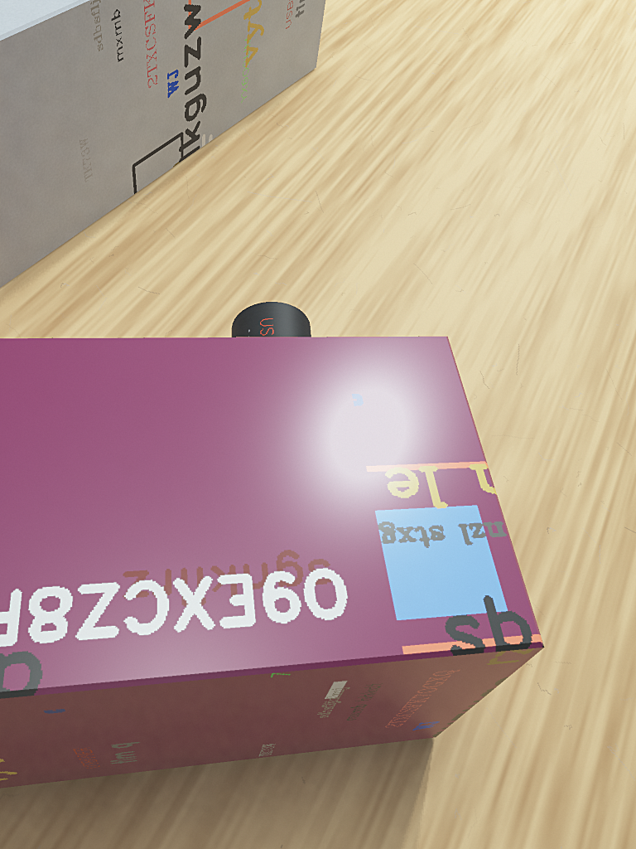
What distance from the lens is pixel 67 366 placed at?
14.6 cm

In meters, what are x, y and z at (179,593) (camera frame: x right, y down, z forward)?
(-0.023, 0.028, 0.122)

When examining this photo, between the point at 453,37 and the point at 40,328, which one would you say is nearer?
the point at 40,328

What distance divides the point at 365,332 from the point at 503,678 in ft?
0.48

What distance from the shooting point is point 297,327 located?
0.740 feet

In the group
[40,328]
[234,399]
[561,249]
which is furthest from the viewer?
[561,249]

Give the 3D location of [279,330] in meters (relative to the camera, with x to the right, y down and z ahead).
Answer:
(-0.012, -0.029, 0.221)

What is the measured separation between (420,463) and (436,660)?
0.04 meters

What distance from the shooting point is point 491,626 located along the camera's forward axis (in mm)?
126

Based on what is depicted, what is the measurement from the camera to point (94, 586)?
120mm

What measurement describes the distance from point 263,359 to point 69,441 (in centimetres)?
4.3

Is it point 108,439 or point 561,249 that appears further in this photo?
point 561,249

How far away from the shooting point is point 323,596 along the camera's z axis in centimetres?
12.5

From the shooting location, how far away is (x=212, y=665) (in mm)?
116

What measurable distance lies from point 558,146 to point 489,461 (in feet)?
0.65

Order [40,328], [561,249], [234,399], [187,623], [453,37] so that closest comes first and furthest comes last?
1. [187,623]
2. [234,399]
3. [40,328]
4. [561,249]
5. [453,37]

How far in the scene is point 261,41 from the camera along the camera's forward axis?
1.006 ft

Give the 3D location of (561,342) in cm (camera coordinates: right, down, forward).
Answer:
(9.2, -3.1, 27.3)

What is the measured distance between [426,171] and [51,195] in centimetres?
16.4

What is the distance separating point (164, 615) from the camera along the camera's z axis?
0.12 m

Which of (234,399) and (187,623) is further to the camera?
(234,399)

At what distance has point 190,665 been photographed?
0.12 m

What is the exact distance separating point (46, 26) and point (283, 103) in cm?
15.0
